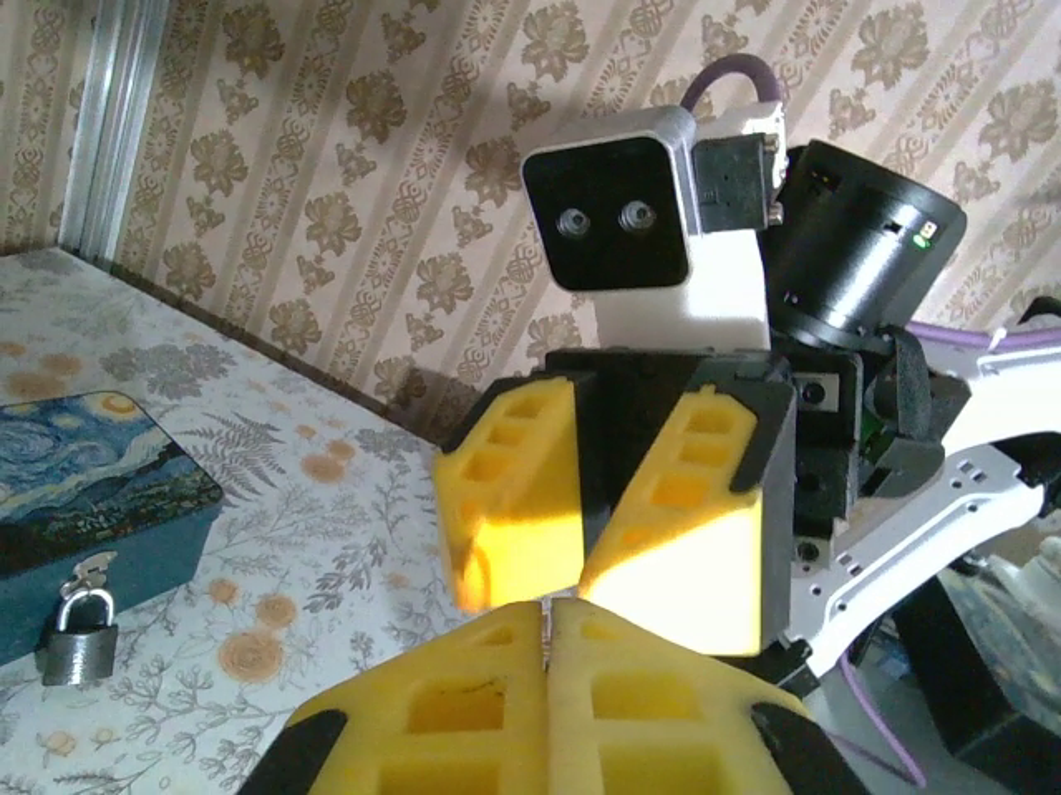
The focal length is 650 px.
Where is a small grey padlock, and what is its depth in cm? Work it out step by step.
Pixel: (78, 655)
Edge pixels: (80, 588), (80, 683)
Span in the image = 683 - 588 = 95 px
True span: about 5.1 cm
Depth = focal length * true span / span in the image = 650 * 5.1 / 95 = 34.9 cm
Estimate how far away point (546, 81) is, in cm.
64.0
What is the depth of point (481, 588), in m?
0.131
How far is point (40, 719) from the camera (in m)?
0.334
